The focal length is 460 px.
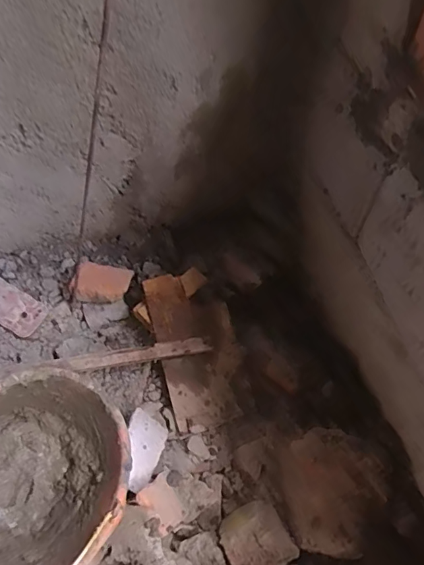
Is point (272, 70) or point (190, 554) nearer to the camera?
point (190, 554)

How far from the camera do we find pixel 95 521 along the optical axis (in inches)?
22.95

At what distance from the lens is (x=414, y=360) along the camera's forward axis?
0.65 meters

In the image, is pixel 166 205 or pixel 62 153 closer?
pixel 62 153

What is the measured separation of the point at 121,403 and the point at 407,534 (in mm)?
507

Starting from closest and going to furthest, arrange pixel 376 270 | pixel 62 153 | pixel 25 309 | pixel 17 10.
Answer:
pixel 17 10, pixel 376 270, pixel 62 153, pixel 25 309

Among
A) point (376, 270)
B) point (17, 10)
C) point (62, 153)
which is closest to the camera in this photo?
point (17, 10)

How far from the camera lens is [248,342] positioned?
913 millimetres

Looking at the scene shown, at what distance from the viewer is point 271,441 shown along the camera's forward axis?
756 millimetres

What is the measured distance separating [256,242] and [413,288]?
372 mm

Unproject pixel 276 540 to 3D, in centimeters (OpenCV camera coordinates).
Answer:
(9.7, 38.7, 63.8)

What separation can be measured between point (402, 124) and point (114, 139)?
44.4 cm

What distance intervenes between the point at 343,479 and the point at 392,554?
118 mm

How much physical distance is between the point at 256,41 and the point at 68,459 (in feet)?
2.30

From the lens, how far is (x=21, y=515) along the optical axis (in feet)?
2.13

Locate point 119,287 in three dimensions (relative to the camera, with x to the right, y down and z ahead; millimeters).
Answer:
(-179, 14, 883)

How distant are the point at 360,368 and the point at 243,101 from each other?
495 millimetres

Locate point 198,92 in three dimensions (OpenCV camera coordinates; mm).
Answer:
(-22, -287, 765)

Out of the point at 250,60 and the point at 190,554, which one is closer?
the point at 190,554

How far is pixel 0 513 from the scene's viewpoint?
63.5 cm

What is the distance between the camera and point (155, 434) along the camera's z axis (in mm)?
750

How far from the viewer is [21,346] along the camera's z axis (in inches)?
33.19

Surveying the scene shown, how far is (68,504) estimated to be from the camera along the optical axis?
659mm
